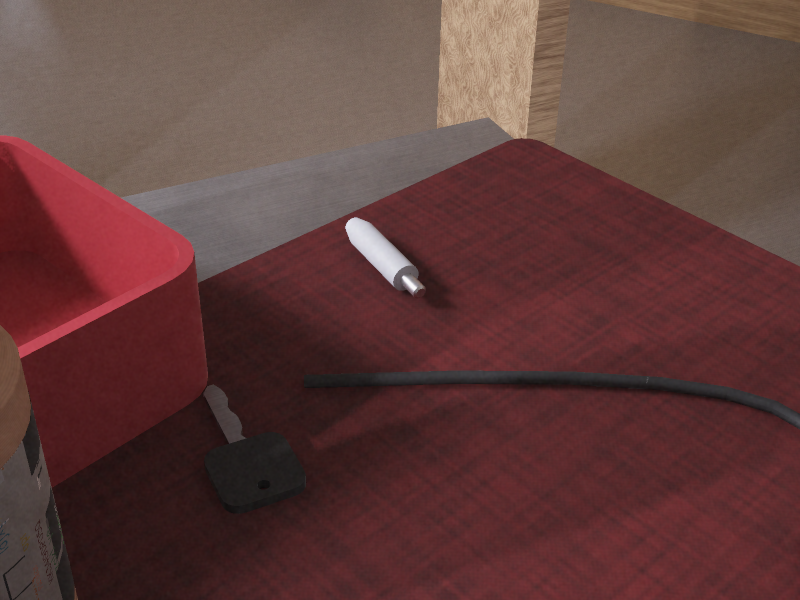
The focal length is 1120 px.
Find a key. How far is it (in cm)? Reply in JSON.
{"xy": [249, 462], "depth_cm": 34.6}
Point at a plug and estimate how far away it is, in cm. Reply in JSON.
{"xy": [385, 257], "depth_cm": 42.5}
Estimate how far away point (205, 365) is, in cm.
37.7
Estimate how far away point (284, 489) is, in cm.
33.7
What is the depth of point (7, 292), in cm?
41.5
